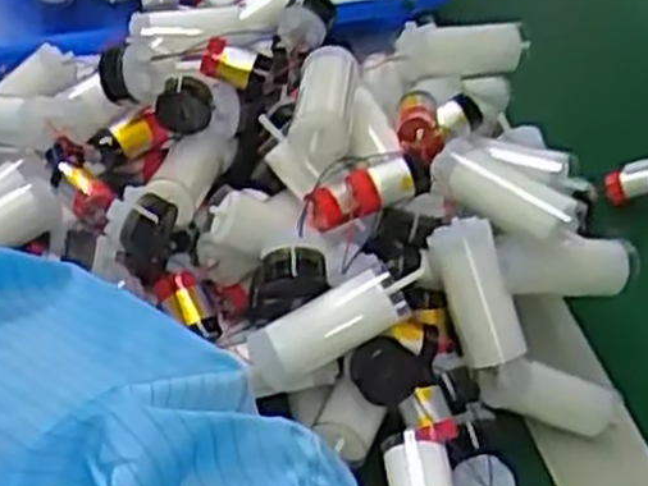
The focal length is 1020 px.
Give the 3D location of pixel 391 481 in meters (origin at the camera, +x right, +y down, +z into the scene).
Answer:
(0.021, 0.077, 0.332)

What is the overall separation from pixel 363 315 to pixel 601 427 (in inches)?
4.53

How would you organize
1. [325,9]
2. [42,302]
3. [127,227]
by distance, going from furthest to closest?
[325,9]
[127,227]
[42,302]

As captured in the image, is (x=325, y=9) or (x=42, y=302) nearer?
(x=42, y=302)

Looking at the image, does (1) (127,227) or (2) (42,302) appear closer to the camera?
(2) (42,302)

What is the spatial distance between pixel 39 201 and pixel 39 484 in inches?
6.98

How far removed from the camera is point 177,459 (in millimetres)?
218

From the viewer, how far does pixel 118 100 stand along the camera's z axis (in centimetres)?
38.2

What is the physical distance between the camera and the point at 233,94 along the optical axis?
0.39m

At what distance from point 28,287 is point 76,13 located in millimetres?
311

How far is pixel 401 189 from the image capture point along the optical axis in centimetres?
35.0

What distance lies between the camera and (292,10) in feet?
1.46

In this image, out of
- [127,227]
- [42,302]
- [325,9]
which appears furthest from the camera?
[325,9]

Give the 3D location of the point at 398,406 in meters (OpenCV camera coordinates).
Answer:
(0.024, 0.054, 0.341)

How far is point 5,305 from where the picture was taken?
0.28 metres

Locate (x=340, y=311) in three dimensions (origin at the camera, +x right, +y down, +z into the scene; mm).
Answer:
(5, 22, 331)

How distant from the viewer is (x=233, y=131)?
0.40m

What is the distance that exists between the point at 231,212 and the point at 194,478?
14.7cm

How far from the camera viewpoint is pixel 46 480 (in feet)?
0.73

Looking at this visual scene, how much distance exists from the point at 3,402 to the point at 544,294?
8.02 inches

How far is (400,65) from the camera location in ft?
1.46

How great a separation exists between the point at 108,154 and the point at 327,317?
11.7 cm
